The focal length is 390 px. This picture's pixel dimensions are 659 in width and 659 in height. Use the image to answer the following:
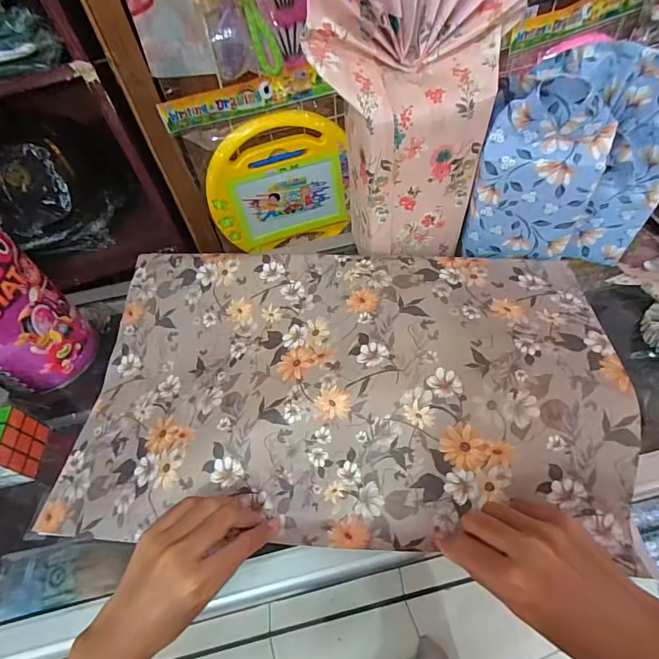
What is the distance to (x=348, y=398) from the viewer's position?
1.092ft

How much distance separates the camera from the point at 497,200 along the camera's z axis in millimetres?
397

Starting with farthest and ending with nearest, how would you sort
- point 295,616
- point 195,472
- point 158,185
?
point 295,616, point 158,185, point 195,472

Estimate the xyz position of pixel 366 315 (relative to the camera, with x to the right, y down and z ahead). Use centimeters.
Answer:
(3.5, -1.3, 37.6)

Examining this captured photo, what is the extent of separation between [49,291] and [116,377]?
0.354 feet

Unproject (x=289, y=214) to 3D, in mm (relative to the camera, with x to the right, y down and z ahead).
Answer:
(-76, -222, 757)

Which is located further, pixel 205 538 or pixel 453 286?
pixel 453 286

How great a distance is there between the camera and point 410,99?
33.0cm

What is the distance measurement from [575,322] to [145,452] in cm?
40.6

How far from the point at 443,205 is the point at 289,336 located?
0.21m

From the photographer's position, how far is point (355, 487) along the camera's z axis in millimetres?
326

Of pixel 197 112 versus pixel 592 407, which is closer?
pixel 592 407

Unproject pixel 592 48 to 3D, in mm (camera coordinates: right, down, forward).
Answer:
(246, -263, 369)

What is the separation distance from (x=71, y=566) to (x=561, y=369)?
0.55 m

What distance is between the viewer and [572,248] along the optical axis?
1.522 ft

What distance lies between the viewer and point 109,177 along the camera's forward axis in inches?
31.22

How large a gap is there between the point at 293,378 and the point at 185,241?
20.80 inches

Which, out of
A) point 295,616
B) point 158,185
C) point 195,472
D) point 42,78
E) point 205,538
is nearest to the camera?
point 205,538

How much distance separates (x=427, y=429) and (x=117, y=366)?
1.094 ft

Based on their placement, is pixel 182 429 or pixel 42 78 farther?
pixel 42 78

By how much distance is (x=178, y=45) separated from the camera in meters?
0.54

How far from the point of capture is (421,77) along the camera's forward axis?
346 millimetres

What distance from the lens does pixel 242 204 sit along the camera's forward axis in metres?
0.72
